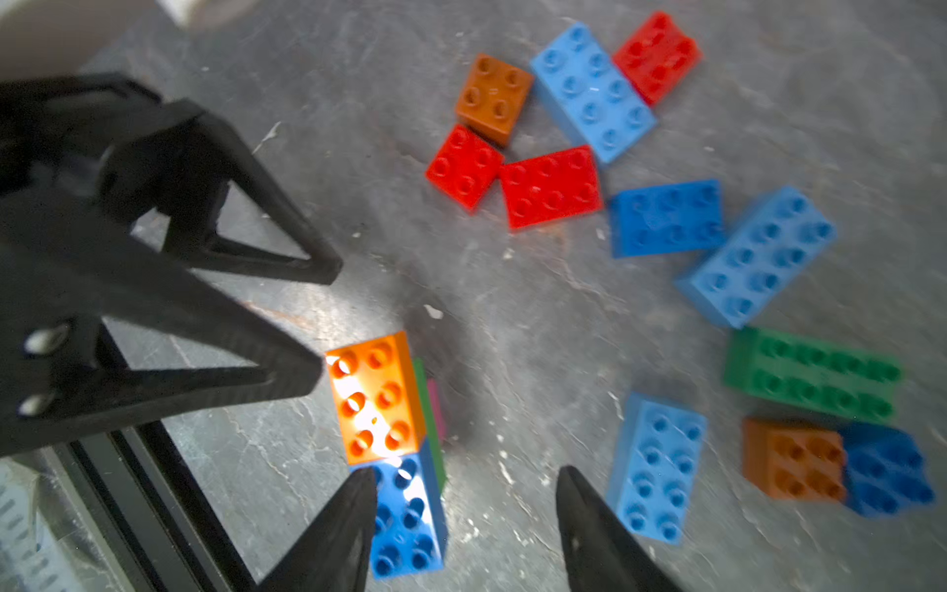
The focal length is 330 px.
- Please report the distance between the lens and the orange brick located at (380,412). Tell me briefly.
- Somewhere near 14.2 cm.
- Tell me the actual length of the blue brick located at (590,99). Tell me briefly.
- About 6.3 cm, I think.
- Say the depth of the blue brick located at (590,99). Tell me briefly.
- Roughly 16.6 cm from the viewpoint.
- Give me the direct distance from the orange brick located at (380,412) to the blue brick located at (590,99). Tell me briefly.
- 17.1 cm or so.
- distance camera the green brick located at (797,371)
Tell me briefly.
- 16.2 cm or so.
